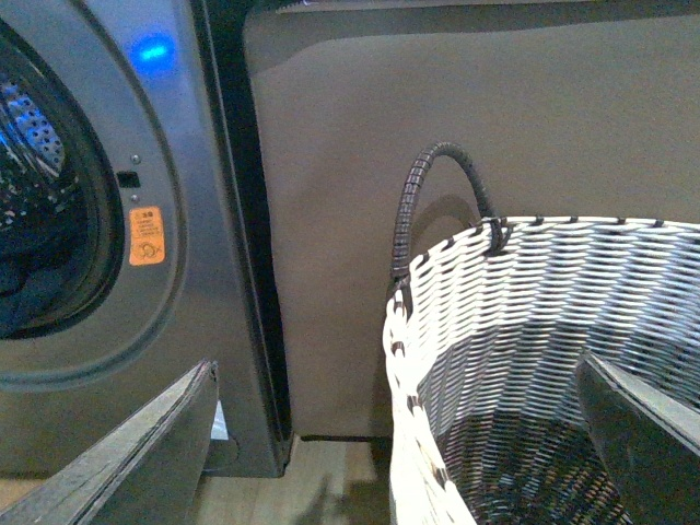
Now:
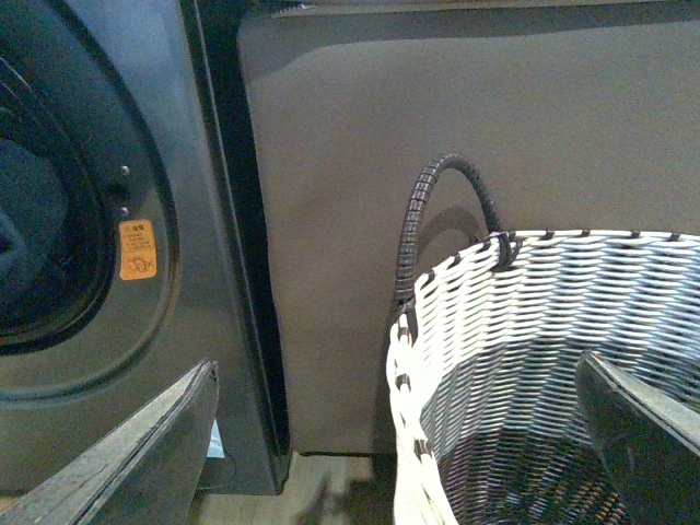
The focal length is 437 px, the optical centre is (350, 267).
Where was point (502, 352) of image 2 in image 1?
[495, 335]
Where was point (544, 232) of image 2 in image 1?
[534, 218]
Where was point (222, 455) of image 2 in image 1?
[226, 437]
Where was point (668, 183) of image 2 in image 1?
[653, 172]
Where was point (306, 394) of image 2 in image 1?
[307, 377]
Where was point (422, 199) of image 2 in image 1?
[417, 183]
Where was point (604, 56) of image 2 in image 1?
[591, 50]
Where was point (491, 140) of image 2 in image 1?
[484, 130]
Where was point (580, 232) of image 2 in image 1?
[568, 218]
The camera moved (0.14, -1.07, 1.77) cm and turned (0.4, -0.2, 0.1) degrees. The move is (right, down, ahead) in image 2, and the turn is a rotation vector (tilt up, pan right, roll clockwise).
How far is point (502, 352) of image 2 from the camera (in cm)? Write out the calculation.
Same point in image 1: (495, 335)
Lens distortion: small
With the camera's turn undone = (495, 335) rotated by (-0.4, 0.2, -0.1) degrees = (497, 338)
Disparity in y = 338 - 352 = -14 px
Pixels from centre = 338 - 267 = 71 px
Depth = (focal length * move down - pixels from centre * move ahead) / disparity = (437 * (-1.07) - 71 * 1.77) / (-14) = (-467.59 - 125.67) / (-14) = -593.26 / (-14) = 42.4 cm
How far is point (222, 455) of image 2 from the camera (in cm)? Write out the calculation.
Same point in image 1: (226, 437)
Lens distortion: small
With the camera's turn undone = (226, 437) rotated by (-0.4, 0.2, -0.1) degrees = (228, 441)
Disparity in y = 441 - 455 = -14 px
Pixels from centre = 441 - 267 = 174 px
Depth = (focal length * move down - pixels from centre * move ahead) / disparity = (437 * (-1.07) - 174 * 1.77) / (-14) = (-467.59 - 307.98) / (-14) = -775.57 / (-14) = 55.4 cm
